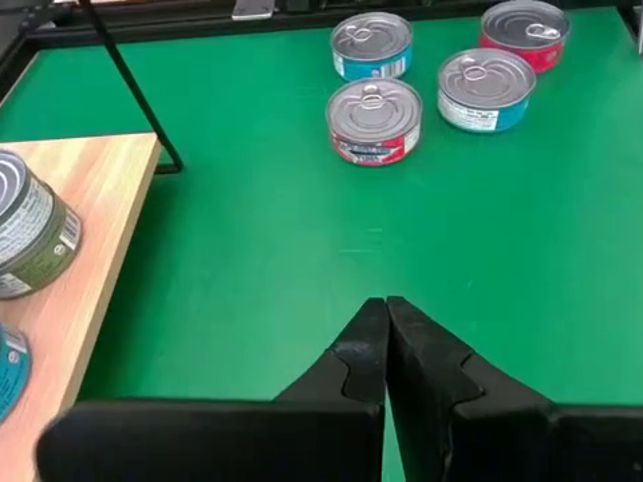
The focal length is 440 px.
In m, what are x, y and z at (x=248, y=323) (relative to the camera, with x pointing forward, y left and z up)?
(0.320, 0.053, -0.060)

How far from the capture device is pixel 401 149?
377 mm

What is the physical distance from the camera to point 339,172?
389mm

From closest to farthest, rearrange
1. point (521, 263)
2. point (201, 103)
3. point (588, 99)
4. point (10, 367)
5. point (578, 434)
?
point (578, 434), point (10, 367), point (521, 263), point (588, 99), point (201, 103)

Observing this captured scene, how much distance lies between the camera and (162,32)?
1.803 ft

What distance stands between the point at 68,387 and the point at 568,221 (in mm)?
365

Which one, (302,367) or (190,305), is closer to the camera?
(302,367)

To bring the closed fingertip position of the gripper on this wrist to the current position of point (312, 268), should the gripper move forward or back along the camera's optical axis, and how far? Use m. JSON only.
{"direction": "forward", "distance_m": 0.229}

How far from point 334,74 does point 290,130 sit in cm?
9.2

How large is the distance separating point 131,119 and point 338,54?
0.750ft

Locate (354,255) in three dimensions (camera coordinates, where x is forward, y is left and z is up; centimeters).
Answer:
(33.9, -2.6, -1.1)

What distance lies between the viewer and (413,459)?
0.258 feet

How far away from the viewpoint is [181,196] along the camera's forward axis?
1.317 feet

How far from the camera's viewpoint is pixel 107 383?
0.311 m

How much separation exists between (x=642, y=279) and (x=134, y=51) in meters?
0.585

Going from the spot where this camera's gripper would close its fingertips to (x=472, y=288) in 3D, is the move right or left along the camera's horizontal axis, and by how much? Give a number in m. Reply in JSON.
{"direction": "right", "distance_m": 0.094}

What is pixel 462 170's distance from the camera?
37.0cm

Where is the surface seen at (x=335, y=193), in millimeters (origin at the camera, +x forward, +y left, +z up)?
(376, -13, 41)

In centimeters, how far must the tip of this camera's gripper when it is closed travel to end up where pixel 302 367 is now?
20.1

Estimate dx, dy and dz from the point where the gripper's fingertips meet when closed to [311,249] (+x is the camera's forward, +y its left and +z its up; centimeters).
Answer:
(23.9, 2.3, 1.3)

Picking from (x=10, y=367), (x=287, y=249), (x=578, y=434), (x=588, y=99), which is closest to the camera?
(x=578, y=434)

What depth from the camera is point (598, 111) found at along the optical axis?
0.386 m

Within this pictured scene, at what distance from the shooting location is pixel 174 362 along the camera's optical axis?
0.313 metres

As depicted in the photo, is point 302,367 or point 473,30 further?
point 473,30

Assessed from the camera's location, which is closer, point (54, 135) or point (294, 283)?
point (294, 283)

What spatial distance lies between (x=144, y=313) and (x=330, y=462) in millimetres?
335

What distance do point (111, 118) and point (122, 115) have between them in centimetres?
1.1
